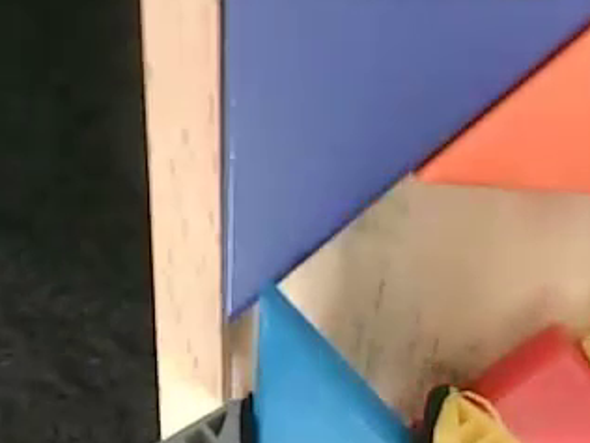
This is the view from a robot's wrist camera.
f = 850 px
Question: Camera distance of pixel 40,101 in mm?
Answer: Approximately 118 mm.

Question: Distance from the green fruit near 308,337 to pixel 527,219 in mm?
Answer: I don't see a green fruit.

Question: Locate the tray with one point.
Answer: 180,141

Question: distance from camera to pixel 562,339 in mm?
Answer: Estimated at 120 mm.

